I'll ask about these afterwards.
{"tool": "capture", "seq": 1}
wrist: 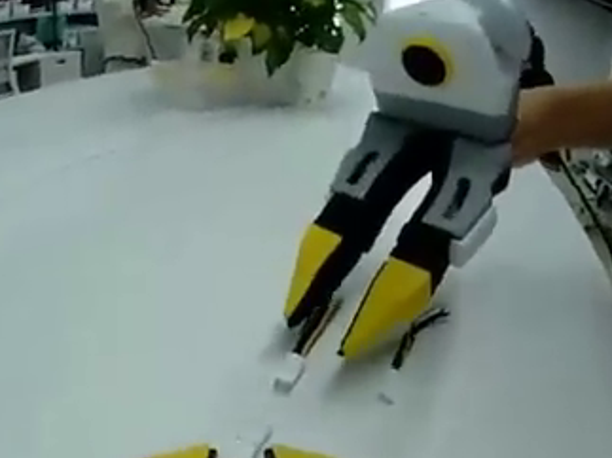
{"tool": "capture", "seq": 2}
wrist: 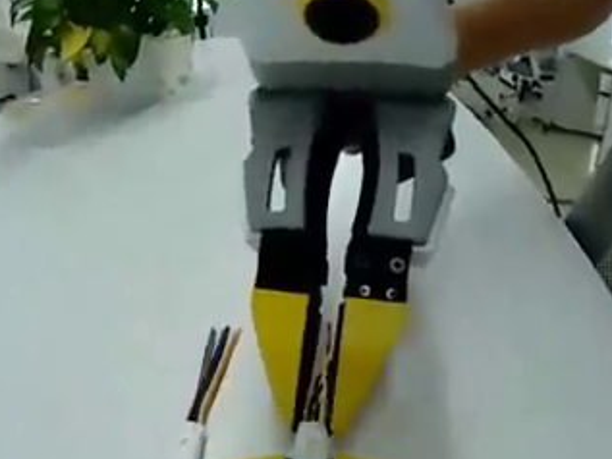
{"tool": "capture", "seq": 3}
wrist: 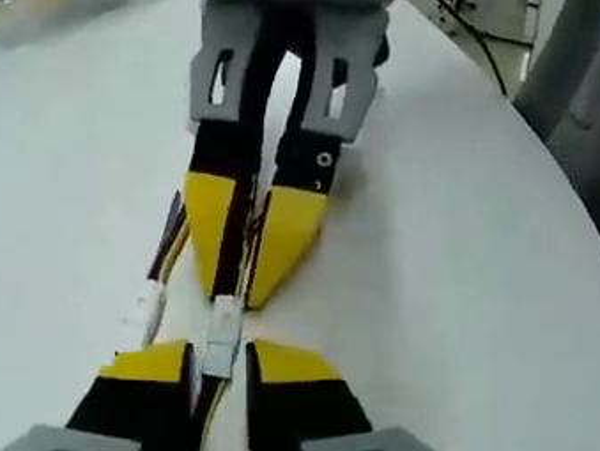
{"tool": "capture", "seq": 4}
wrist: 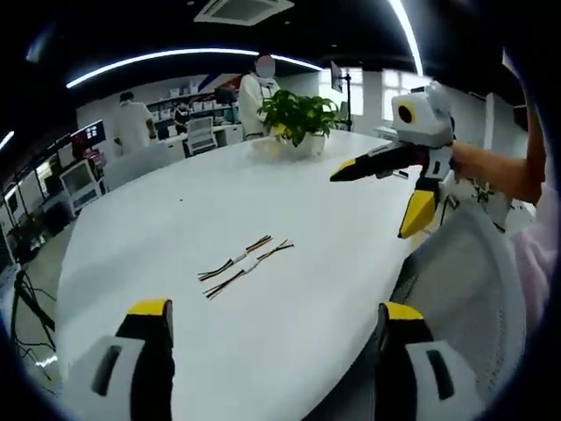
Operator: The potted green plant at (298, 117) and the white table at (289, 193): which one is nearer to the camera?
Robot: the white table
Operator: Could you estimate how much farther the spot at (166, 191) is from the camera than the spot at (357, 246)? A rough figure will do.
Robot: approx. 11 in
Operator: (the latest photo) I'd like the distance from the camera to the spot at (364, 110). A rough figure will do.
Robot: approx. 174 in
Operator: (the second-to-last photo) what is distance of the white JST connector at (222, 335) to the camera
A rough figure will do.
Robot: approx. 5 in
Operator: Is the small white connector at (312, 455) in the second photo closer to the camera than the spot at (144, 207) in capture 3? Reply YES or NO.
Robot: YES
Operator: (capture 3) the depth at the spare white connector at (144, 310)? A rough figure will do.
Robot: approx. 6 in
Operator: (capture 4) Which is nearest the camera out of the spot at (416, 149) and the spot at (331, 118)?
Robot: the spot at (416, 149)
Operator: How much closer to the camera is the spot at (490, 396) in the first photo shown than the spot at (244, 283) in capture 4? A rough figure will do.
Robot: 4 in
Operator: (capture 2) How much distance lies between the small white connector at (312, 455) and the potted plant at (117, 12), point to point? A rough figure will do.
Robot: approx. 26 in
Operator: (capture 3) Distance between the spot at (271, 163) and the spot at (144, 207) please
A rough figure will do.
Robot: approx. 3 in
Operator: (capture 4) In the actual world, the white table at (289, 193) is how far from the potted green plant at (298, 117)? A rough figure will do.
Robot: approx. 15 in
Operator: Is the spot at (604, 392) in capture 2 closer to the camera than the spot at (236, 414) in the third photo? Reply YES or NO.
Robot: NO
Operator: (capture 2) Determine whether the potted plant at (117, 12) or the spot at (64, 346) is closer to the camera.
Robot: the spot at (64, 346)
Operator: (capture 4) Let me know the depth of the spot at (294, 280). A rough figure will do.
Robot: approx. 11 in
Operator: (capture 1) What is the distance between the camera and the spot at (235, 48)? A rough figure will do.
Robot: approx. 27 in
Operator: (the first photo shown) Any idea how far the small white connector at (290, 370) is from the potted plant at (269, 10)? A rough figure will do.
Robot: approx. 24 in
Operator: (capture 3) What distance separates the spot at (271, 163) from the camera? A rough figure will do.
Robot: approx. 8 in
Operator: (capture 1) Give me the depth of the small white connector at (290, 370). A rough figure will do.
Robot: approx. 7 in
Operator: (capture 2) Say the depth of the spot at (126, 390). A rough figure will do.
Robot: approx. 7 in
